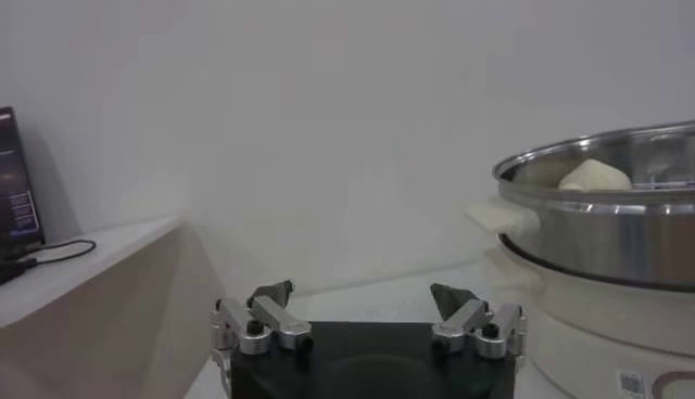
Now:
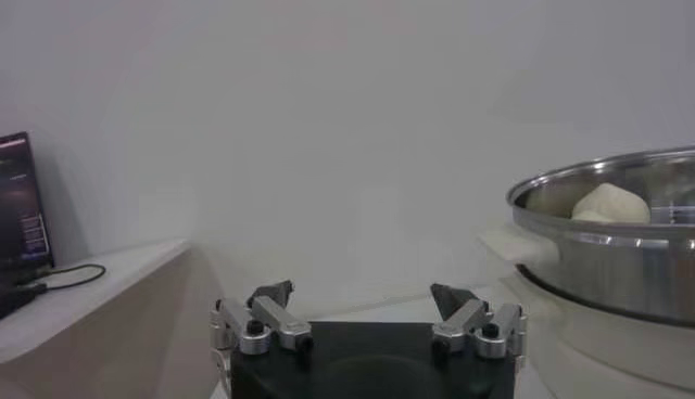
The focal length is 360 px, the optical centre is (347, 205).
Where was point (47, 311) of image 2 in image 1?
[37, 283]
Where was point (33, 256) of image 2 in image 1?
[22, 233]
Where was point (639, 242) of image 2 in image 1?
[618, 208]
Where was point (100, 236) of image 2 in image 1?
[90, 214]
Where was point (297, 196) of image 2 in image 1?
[288, 174]
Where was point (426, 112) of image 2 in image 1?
[417, 89]
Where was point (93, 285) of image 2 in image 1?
[84, 259]
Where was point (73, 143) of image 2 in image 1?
[60, 119]
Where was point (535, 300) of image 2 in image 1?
[518, 272]
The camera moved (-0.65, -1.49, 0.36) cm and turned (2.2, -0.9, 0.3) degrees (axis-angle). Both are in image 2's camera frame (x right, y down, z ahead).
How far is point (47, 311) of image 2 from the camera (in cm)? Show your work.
In image 1: (37, 283)
Lens distortion: small
Corrected for the turn = (37, 283) rotated by (-2.2, 0.9, -0.3) degrees = (44, 298)
Disparity in y = 298 − 311 = -13 px
Pixels from centre = 298 − 205 = 93 px
Depth = (focal length × move down − pixels from centre × move ahead) ÷ disparity = (360 × (-1.49) − 93 × 0.36) ÷ (-13) = (-536.4 − 33.48) ÷ (-13) = -569.88 ÷ (-13) = 43.8 cm
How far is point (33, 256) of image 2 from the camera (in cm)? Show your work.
In image 1: (22, 233)
Lens distortion: small
Corrected for the turn = (22, 233) rotated by (-2.2, 0.9, -0.3) degrees = (31, 248)
Disparity in y = 248 − 256 = -8 px, too small to triangulate
Estimated depth ≈ 66.7 cm
